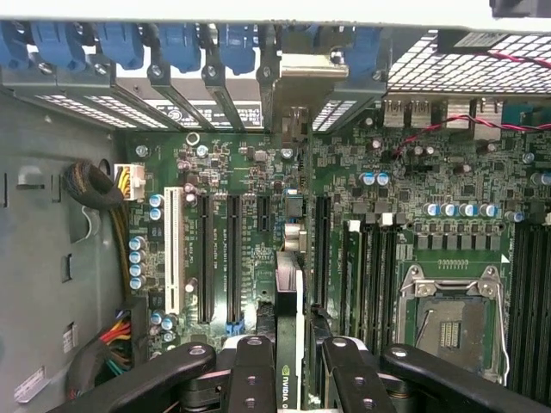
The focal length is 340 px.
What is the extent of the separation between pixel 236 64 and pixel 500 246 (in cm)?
22.9

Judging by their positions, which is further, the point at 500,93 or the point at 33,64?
the point at 500,93

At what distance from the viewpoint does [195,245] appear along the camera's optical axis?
0.24 metres

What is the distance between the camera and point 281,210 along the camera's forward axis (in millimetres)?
237

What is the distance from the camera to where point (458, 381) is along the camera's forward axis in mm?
84

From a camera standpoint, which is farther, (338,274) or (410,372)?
(338,274)

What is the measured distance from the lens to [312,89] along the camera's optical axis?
13.0 cm

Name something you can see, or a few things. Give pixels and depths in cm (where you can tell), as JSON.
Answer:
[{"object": "green motherboard", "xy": [404, 171], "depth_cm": 23.6}, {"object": "gpu", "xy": [288, 292]}]

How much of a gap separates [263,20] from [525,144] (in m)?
0.24

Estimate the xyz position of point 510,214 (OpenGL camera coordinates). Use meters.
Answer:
(0.167, -0.003, -0.237)

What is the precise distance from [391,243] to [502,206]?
0.277ft

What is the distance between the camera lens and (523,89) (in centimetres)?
19.0

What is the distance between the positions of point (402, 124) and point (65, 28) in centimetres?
18.7

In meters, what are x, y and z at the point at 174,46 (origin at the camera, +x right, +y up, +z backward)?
(-0.033, 0.054, -0.111)

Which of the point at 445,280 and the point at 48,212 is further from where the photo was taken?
the point at 445,280

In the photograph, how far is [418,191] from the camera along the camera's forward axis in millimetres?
238

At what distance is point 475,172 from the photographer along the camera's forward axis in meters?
0.24

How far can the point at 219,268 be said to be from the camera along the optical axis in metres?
0.24
